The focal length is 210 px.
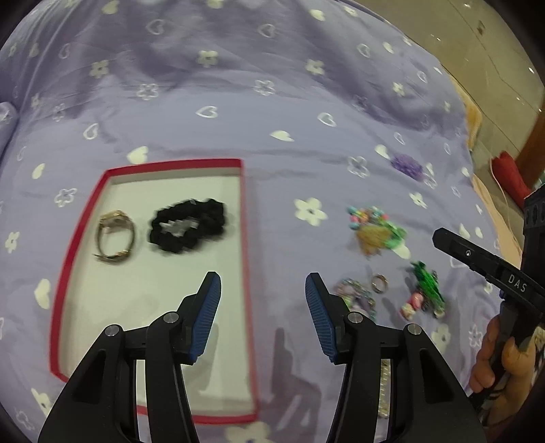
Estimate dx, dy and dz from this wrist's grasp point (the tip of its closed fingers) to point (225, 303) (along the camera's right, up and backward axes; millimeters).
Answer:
(-35, -40, -55)

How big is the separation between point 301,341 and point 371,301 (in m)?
0.10

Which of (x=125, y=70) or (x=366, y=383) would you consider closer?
(x=366, y=383)

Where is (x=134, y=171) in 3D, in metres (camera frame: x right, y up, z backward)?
(-0.185, 0.076, -0.255)

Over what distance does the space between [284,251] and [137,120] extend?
1.130ft

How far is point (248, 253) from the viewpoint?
22.1 cm

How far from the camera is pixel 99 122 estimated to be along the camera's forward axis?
279 mm

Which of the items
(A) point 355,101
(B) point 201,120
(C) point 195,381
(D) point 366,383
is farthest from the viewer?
(A) point 355,101

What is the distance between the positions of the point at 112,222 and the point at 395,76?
690mm

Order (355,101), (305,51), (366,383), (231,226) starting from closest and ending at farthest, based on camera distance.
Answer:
(366,383)
(231,226)
(305,51)
(355,101)

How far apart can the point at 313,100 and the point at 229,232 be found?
36.6 cm

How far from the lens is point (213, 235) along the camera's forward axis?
227 mm

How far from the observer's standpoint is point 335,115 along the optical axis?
405 mm

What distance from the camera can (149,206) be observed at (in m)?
0.24

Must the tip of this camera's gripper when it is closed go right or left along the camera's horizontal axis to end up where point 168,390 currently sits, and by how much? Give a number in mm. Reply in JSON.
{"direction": "left", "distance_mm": 27}

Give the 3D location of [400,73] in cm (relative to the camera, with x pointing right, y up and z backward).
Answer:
(38.0, 41.7, -37.2)

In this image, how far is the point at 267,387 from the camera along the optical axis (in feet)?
0.46

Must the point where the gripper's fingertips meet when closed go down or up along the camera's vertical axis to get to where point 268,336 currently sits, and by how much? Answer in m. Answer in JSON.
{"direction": "down", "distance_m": 0.066}

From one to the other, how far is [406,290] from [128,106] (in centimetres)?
54.9

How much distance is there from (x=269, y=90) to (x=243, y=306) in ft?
1.35

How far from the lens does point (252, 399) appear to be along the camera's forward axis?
0.438 ft

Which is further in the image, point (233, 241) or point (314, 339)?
point (233, 241)

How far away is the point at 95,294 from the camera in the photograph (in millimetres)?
167

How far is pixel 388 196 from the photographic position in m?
0.31

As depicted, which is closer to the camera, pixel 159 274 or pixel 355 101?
pixel 159 274

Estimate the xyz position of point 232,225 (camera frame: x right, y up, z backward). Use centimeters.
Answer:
(-3.4, -0.1, -23.7)

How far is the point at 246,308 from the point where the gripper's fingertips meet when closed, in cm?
6.8
